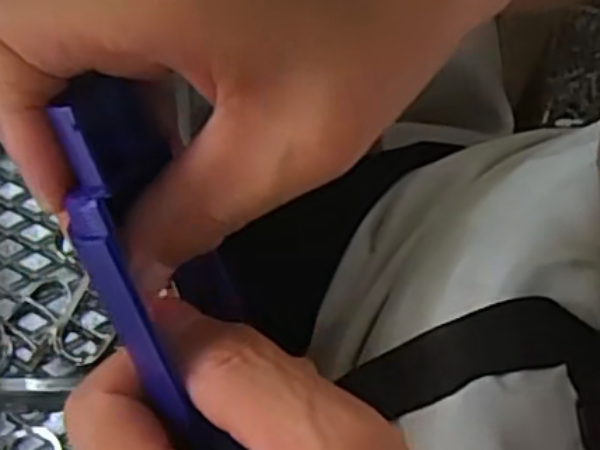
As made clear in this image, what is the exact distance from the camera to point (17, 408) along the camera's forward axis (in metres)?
0.289

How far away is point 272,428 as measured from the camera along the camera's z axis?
0.628 feet

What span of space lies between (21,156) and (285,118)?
61 mm

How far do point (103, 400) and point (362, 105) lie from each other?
0.095m

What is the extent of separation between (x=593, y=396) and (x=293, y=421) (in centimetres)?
14.5

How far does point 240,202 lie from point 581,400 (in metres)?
0.161

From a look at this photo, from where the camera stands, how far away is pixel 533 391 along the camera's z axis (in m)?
0.301

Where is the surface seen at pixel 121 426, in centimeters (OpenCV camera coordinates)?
(-4.3, 4.9, 19.7)

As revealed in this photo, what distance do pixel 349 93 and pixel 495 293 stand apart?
15.5 centimetres

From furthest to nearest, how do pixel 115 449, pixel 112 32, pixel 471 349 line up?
1. pixel 471 349
2. pixel 115 449
3. pixel 112 32

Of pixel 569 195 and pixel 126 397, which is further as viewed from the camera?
pixel 569 195

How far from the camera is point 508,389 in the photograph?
0.996 feet

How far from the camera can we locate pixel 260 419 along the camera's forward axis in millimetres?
193

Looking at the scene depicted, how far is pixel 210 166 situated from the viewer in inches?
7.53

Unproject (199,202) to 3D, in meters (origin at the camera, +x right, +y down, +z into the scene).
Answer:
(-0.024, -0.005, 0.194)

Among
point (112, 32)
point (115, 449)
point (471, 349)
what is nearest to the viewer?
point (112, 32)

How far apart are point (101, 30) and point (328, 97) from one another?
0.172ft

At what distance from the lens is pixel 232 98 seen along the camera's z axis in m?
0.187

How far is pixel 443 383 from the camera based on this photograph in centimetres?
32.7

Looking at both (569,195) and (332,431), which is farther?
(569,195)

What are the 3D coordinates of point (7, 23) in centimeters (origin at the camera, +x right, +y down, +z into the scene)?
(-6.2, -4.3, 17.0)

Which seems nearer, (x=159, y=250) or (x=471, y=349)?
(x=159, y=250)

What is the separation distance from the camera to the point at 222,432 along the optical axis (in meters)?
0.199
